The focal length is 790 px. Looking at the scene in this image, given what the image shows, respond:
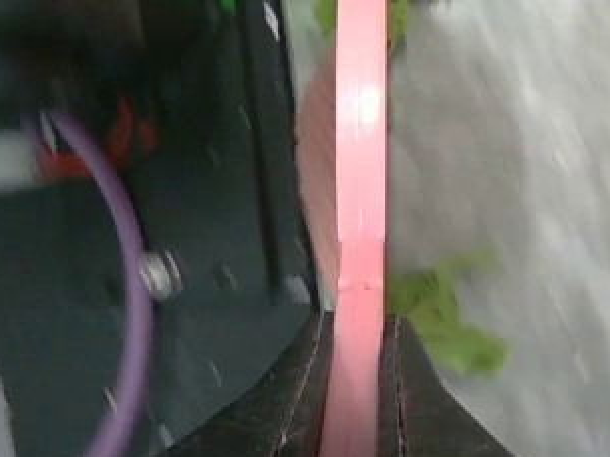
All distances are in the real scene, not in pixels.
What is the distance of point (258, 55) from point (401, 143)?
0.054m

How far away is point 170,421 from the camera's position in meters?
0.280

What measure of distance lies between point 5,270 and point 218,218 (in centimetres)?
8.5

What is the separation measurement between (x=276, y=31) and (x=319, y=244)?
0.070 metres

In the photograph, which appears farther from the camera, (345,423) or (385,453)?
(345,423)

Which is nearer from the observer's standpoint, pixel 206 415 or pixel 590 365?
pixel 590 365

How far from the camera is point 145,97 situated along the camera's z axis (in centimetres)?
26.6

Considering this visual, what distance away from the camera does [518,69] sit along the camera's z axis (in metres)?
0.237

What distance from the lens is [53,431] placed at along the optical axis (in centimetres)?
29.3

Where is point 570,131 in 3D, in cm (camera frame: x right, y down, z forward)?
(8.1, -2.9, 23.4)

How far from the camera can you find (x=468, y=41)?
0.241 meters

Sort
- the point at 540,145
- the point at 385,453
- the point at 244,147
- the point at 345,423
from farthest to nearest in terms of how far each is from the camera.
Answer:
the point at 244,147
the point at 540,145
the point at 345,423
the point at 385,453

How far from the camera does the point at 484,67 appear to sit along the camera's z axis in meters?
0.240

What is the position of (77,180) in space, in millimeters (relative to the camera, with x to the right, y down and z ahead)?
(-77, -16, 280)

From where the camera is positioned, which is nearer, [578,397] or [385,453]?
[385,453]

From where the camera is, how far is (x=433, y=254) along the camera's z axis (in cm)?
25.0

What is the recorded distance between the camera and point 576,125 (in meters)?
0.233

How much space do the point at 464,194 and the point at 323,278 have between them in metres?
0.054

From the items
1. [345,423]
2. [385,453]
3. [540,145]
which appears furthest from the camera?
[540,145]

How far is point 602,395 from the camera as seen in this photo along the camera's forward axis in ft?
0.779

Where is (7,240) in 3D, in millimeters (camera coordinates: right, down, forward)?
(-105, 4, 292)

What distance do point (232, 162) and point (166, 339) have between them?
0.217ft

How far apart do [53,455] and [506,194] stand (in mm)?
186
